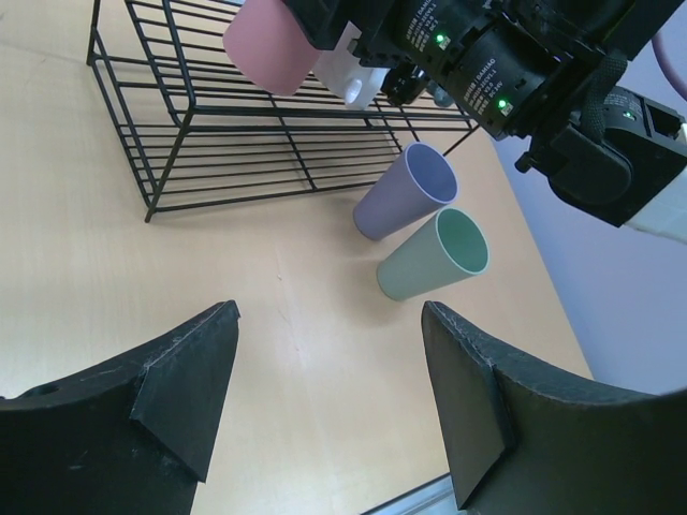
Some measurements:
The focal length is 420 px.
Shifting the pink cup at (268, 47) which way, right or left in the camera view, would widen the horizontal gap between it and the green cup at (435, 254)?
left
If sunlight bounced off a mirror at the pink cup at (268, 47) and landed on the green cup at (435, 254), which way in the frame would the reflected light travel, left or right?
right
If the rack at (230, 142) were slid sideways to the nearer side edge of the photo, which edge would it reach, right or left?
left
